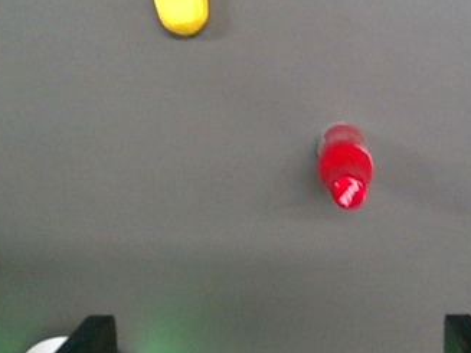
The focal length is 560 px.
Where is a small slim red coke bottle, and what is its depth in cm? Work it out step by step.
Pixel: (346, 162)
Opposite edges: (319, 166), (372, 166)
Span in pixels = 372 - 319 = 53 px
True span ≈ 4.8 cm
Depth = focal length * true span / span in pixels = 560 * 4.8 / 53 = 50.7 cm
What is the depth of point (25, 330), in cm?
66.3
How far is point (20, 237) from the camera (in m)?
0.642
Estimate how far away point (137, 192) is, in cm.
63.1
